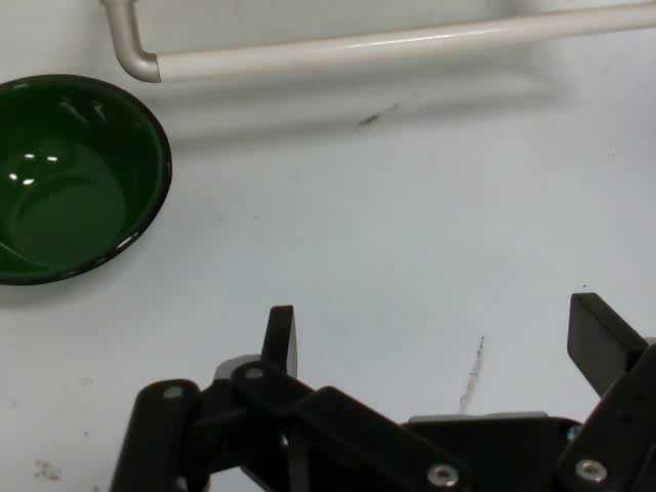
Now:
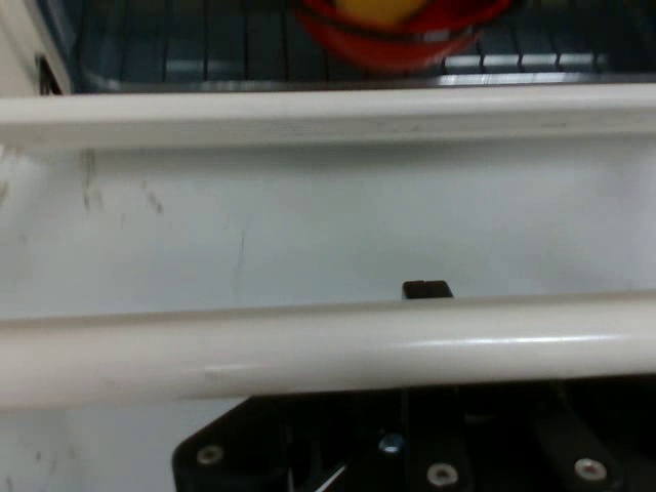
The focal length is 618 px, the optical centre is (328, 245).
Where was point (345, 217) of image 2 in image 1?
out of view
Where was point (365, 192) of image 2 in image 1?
out of view
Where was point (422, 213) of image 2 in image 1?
out of view
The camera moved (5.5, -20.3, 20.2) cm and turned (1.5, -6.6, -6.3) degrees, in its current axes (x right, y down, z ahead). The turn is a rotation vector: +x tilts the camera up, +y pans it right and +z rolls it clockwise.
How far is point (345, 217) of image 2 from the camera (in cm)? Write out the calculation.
Match in image 1: out of view, so can't triangulate
Depth by eye ≈ 34.8 cm
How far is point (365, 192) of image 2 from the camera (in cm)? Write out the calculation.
Match in image 1: out of view, so can't triangulate
Depth by eye ≈ 35.7 cm
